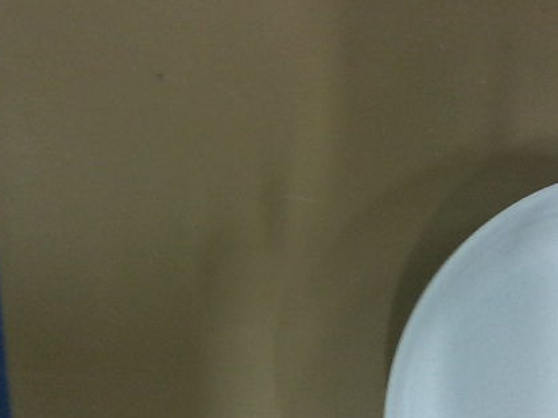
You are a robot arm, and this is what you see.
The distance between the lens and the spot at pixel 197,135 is 230 millimetres.
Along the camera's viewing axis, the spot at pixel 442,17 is 239 millimetres out.
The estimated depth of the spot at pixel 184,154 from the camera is 230 millimetres.
